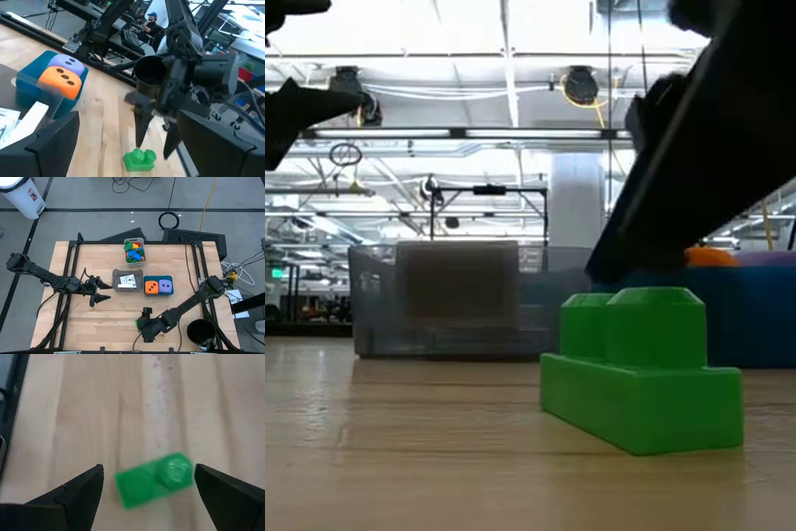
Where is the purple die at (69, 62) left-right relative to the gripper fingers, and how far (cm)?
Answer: 11.8 centimetres left to line up with the purple die at (69, 62).
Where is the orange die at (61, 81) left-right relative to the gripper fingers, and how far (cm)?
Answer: 11.2 centimetres left to line up with the orange die at (61, 81).
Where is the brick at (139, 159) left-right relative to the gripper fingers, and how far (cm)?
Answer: 4.5 centimetres right to line up with the brick at (139, 159).
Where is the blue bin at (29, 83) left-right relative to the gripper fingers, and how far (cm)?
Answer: 15.8 centimetres left to line up with the blue bin at (29, 83).
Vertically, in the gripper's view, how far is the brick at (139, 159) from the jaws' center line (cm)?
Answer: Approximately 19.1 centimetres down.
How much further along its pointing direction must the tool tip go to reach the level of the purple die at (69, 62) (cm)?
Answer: The purple die at (69, 62) is 31.1 centimetres ahead.
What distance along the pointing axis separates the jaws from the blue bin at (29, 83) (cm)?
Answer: Approx. 17.9 centimetres.
